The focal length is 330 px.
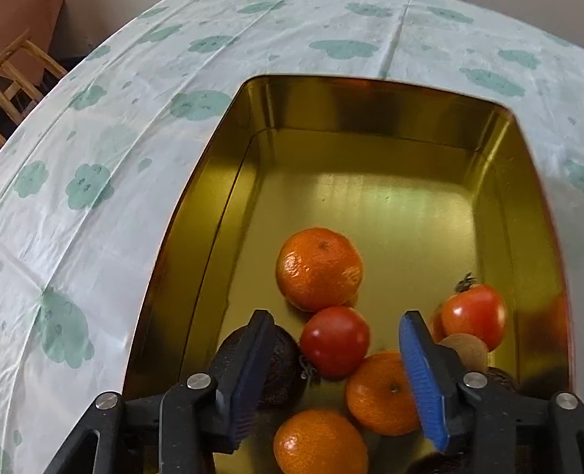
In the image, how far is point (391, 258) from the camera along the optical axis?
17.2 centimetres

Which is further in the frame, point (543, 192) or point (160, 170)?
point (160, 170)

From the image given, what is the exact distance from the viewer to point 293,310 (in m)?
0.164

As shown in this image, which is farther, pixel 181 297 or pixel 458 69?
pixel 458 69

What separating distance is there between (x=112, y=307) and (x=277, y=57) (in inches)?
10.43

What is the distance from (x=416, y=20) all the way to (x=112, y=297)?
437 mm

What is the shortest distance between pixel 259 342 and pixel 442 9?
1.631 feet

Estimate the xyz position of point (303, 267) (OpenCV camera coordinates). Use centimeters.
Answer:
(0.5, 1.3, 14.0)

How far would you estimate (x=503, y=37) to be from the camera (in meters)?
0.308

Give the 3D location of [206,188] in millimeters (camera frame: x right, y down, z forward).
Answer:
(-45, -25, 165)

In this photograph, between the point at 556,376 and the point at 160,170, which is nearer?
the point at 556,376

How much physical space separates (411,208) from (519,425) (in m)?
0.148

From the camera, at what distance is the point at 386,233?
0.180 m

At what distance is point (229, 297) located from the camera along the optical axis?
17.1 cm

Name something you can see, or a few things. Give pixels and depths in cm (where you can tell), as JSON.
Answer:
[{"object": "wooden chair", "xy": [25, 81]}, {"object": "gold-lined tin", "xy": [392, 109], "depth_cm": 19.2}, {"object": "kiwi", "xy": [469, 349], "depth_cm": 11.1}]

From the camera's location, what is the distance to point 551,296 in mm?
110

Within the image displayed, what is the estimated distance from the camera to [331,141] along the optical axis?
8.56 inches

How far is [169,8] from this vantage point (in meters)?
0.432
